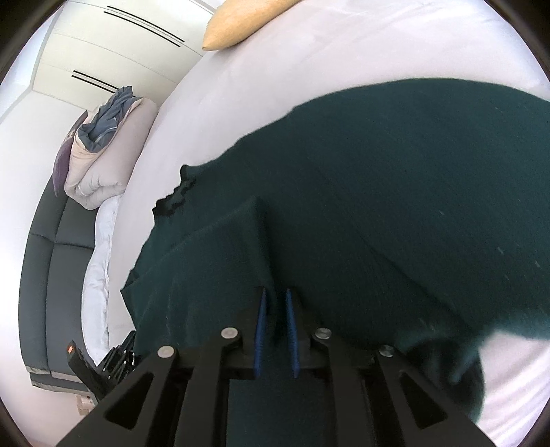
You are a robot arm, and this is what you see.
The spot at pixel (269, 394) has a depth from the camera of 0.106 m.
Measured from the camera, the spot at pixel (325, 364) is 0.063 m away.
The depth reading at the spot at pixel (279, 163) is 0.144 m.
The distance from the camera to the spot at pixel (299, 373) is 0.064 m.
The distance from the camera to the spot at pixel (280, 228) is 0.133 m.
